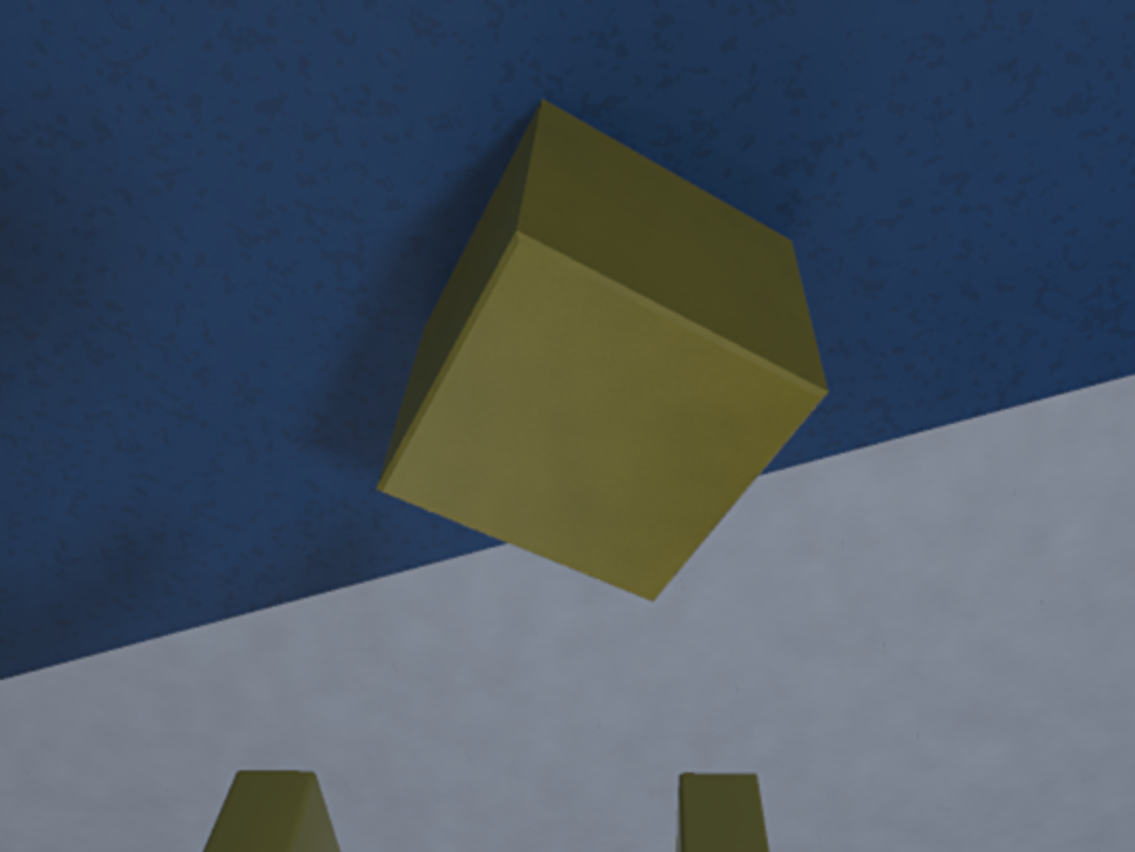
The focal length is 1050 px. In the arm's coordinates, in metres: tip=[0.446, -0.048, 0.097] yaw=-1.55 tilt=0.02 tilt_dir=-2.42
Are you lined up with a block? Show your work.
Block: pixel (605, 364)
Where the gripper would land: (547, 426)
Error right in the image ≈ 0.010 m
Error up in the image ≈ 0.014 m
Image right, in the arm's axes = (cos(yaw), sin(yaw)) = (cos(-1.55), sin(-1.55)) = (0.021, -1.000)
Image up, in the arm's axes = (-sin(yaw), cos(yaw)) = (1.000, 0.021)
Move = error right · image right + error up · image up = 0.010 · (0.021, -1.000) + 0.014 · (1.000, 0.021) = (0.014, -0.010) m
Target = tip + move = (0.446, -0.048) + (0.014, -0.010) = (0.460, -0.058) m
Length of the move = √(0.014² + (-0.010)²) = 0.017 m
Lined up (within 0.02 m)? 0.017 < 0.02, so yes
